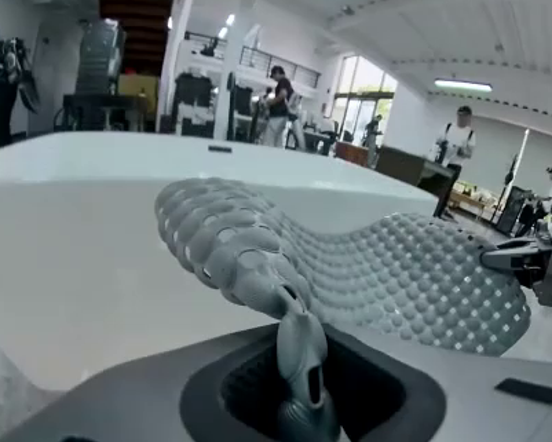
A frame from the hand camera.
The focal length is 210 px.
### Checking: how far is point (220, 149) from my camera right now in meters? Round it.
0.8

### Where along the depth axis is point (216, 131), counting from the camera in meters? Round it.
2.8

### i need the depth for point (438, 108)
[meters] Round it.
4.1

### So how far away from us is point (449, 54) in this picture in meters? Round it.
2.2

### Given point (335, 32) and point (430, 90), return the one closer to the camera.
point (335, 32)

